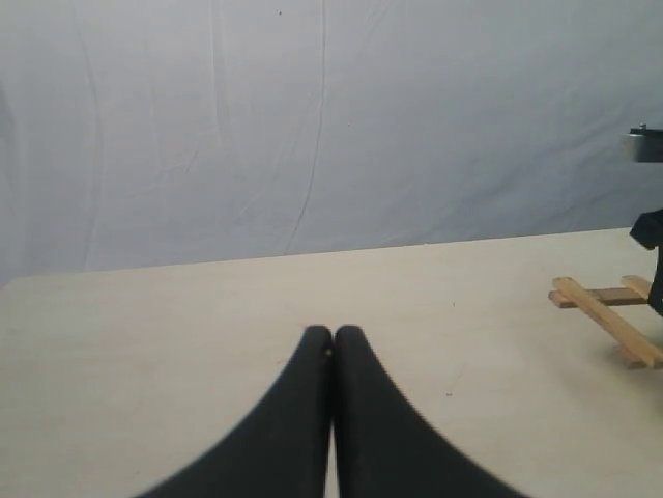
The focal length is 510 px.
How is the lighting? Soft and fairly dim
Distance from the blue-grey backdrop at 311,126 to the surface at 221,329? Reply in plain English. The actual distance between the surface at 221,329 and the blue-grey backdrop at 311,126 is close to 37.0 cm.
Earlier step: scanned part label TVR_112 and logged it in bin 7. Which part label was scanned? TVR_112
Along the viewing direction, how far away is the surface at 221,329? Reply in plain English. The range from the camera to the surface at 221,329 is 55.0 cm.
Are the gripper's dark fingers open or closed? The two dark fingers are closed together.
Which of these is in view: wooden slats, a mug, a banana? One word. Slats
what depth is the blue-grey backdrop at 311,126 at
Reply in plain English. Seen from the camera, the blue-grey backdrop at 311,126 lies at a depth of 79.1 cm.
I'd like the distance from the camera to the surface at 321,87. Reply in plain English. Seen from the camera, the surface at 321,87 lies at a depth of 77.6 cm.
